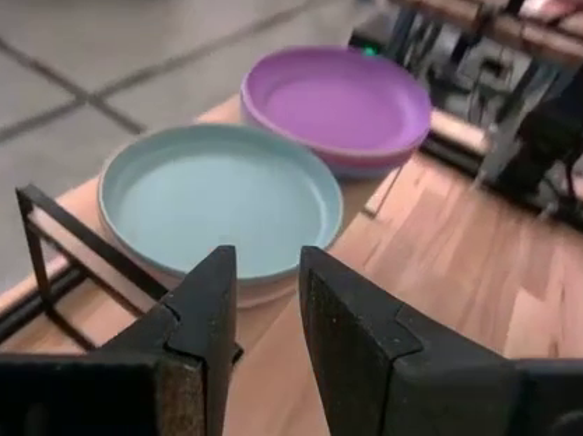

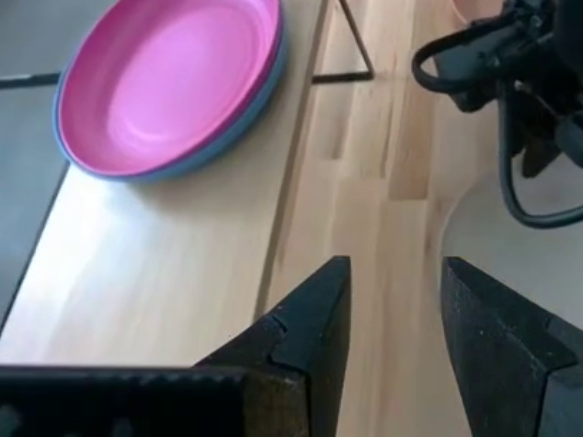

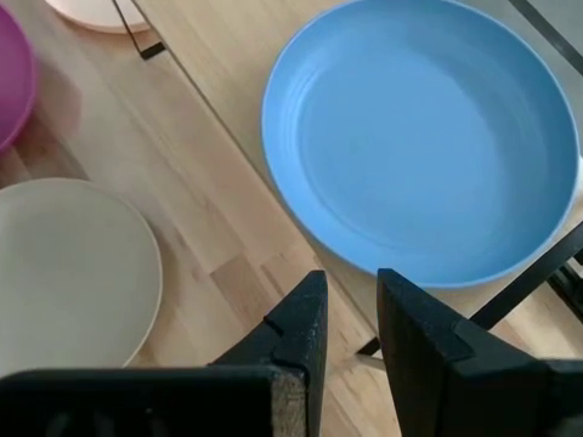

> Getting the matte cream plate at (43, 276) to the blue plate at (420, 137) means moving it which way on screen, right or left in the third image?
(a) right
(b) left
a
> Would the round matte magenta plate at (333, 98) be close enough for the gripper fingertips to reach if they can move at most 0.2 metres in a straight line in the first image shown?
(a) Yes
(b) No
b
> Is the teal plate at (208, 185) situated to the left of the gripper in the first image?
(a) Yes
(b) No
a
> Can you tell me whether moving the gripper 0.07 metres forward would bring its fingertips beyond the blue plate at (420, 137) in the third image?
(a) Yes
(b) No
b
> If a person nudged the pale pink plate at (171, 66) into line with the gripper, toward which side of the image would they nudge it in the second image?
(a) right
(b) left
a
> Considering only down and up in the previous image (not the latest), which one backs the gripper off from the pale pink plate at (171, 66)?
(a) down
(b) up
a
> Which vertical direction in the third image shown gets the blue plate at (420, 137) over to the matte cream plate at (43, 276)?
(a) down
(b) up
a
